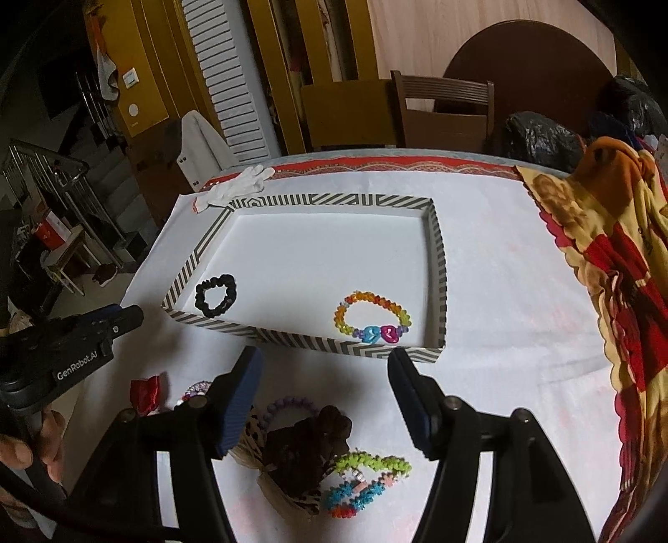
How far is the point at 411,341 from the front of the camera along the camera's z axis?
242mm

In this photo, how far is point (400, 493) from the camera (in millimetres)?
156

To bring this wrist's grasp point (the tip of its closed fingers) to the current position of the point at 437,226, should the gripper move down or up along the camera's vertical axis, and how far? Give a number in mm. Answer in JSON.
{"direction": "up", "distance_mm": 110}

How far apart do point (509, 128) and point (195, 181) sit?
3.978ft

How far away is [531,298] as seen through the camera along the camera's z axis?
0.243 m

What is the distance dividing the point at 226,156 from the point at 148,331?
0.869 meters

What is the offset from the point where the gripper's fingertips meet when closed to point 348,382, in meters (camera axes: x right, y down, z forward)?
(0.023, 0.056, 0.102)

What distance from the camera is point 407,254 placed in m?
0.315

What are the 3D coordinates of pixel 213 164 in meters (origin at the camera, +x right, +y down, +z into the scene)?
(-0.444, -0.494, 0.891)

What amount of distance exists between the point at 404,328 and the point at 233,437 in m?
0.213

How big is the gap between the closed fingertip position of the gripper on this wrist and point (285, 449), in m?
0.118

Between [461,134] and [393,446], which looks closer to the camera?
[393,446]

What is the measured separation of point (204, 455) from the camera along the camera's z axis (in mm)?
52

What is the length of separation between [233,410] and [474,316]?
0.264 meters

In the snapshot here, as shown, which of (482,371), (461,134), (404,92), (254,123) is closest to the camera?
(482,371)

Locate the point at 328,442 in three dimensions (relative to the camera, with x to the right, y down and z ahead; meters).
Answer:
(0.005, 0.126, 0.179)

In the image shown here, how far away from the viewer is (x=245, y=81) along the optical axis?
762mm

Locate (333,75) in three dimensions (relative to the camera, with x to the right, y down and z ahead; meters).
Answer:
(0.043, -0.807, 0.737)

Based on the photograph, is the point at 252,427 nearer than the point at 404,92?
Yes

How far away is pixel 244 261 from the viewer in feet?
1.169

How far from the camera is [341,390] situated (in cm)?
22.7

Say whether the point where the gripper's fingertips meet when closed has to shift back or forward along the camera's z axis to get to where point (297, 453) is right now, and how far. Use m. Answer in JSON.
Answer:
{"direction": "forward", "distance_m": 0.051}

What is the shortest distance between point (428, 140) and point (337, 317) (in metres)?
0.821

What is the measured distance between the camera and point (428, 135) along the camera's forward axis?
0.743 meters

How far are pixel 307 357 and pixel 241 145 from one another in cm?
110.4

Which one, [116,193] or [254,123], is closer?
[254,123]

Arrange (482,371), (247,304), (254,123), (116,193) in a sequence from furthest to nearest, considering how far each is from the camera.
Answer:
(116,193) > (254,123) > (247,304) > (482,371)
